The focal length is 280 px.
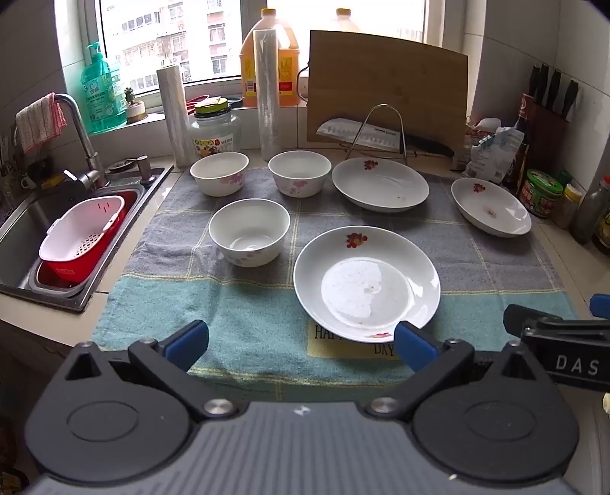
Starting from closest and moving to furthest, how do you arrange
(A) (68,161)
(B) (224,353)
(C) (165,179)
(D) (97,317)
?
(B) (224,353)
(D) (97,317)
(C) (165,179)
(A) (68,161)

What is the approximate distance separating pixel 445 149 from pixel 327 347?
487 millimetres

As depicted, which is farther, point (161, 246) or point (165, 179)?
point (165, 179)

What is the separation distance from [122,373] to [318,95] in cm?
57.9

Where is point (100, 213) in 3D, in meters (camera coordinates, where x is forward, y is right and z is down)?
(0.527, -0.464, -0.097)

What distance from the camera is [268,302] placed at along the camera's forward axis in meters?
0.343

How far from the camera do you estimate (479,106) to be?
1.775 ft

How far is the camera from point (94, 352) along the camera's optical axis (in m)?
0.072

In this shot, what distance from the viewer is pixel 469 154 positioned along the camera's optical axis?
0.569 meters

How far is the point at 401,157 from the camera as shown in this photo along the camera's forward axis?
563mm

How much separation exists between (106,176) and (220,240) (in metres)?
0.484

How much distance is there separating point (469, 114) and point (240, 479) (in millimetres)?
794

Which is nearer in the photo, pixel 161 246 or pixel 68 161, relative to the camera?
pixel 161 246

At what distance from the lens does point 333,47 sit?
1.521ft

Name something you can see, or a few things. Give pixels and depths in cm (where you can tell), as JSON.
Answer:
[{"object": "wire rack", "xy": [402, 129]}, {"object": "cutting board", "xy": [387, 88], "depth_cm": 49.8}, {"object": "sink", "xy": [23, 229]}, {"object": "checked towel", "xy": [248, 305], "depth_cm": 33.7}]

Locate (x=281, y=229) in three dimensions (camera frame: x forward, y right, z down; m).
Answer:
(0.392, -0.030, -0.035)

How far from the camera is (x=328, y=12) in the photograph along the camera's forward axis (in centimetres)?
46.6

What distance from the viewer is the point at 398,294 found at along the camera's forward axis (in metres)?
0.345
